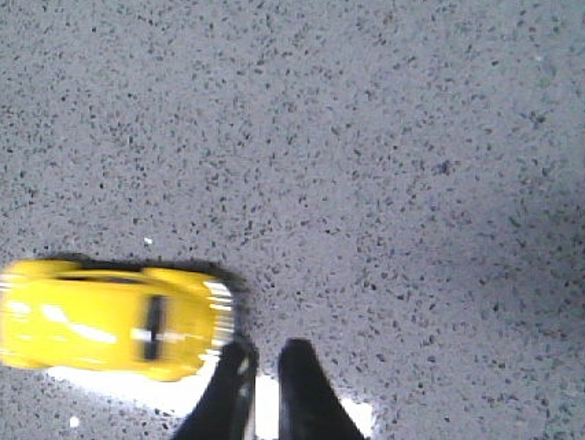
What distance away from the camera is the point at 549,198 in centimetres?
25.7

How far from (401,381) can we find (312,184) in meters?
0.086

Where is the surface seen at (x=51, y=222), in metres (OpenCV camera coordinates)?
(-0.114, 0.001, 0.312)

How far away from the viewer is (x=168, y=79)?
11.98 inches

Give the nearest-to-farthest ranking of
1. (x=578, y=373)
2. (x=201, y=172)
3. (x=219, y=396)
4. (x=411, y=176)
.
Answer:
(x=219, y=396), (x=578, y=373), (x=411, y=176), (x=201, y=172)

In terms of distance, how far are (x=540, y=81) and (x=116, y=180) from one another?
18.4 cm

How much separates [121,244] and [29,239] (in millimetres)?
49

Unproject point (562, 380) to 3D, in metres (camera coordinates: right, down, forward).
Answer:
(0.097, 0.057, 0.250)

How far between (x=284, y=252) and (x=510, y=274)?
88 millimetres

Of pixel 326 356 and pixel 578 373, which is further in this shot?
pixel 326 356

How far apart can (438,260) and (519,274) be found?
2.9cm

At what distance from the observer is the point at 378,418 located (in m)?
0.265

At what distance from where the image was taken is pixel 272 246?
0.930 ft

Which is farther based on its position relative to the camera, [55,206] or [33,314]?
[55,206]

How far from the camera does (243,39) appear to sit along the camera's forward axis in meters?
0.296

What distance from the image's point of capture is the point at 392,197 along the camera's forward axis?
272 mm

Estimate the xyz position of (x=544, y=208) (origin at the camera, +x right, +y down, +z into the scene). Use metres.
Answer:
(0.094, -0.004, 0.257)

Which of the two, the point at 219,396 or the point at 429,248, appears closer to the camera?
the point at 219,396

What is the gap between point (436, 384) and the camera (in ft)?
0.855

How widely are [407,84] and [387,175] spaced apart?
38 mm

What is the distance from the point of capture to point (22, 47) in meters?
0.326

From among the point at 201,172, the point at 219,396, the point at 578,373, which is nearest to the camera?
the point at 219,396

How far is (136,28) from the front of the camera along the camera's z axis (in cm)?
31.1
